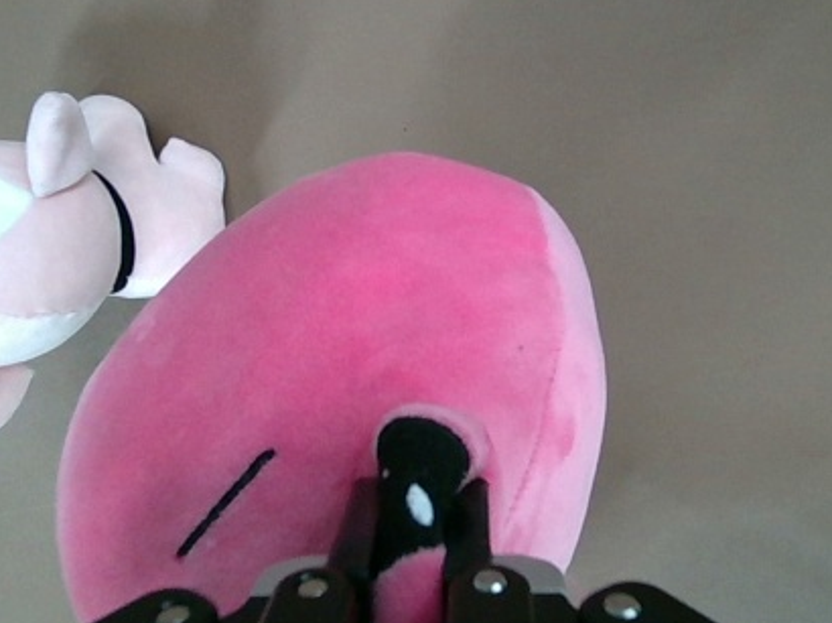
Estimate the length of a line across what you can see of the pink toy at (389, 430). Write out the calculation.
Physical span: about 12.8 cm
Opposite edges: (121, 341), (587, 496)
Span in pixels = sqrt((587 - 121)^2 + (496 - 341)^2) = 491 px
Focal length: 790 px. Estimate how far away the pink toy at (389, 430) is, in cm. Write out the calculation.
Distance from the camera = focal length * physical span / span in pixels = 790 * 12.8 / 491 = 20.6 cm
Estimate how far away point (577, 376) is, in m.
0.20
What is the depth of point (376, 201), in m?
0.20
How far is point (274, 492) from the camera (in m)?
0.17
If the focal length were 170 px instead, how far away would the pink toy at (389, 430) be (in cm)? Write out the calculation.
Distance from the camera = focal length * physical span / span in pixels = 170 * 12.8 / 491 = 4.4 cm
